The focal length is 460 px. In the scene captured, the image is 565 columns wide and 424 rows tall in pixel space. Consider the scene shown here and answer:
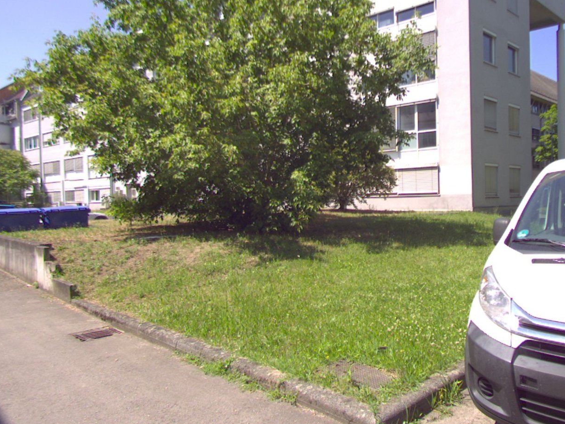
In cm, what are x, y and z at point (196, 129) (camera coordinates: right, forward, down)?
(-153, 861, -146)

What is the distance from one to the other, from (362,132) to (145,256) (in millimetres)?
5332

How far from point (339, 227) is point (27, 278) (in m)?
8.17

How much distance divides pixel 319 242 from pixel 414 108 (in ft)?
44.3

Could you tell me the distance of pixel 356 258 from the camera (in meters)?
8.79

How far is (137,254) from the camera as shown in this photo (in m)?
9.58

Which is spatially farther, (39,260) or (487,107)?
(487,107)

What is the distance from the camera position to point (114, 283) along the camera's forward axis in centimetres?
818

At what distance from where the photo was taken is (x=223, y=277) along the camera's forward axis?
26.4ft

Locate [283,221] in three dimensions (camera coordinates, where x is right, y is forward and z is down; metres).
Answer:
(0.06, 10.24, 0.19)

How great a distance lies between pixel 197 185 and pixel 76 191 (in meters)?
41.6

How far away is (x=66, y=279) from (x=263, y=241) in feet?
12.9

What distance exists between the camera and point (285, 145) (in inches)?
417

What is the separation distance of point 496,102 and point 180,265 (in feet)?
60.1

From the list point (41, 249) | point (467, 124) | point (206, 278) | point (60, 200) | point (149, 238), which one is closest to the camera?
point (206, 278)

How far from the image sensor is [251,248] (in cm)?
979

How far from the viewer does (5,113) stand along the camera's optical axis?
60758 millimetres

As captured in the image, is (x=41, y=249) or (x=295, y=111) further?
(x=41, y=249)

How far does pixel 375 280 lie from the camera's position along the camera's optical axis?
743cm

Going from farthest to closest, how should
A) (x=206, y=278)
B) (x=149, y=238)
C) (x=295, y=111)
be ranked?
(x=149, y=238) > (x=295, y=111) > (x=206, y=278)

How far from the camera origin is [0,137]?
191ft

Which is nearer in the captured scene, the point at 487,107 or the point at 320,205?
the point at 320,205

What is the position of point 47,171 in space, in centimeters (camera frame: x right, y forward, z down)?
(-2476, 5261, -430)
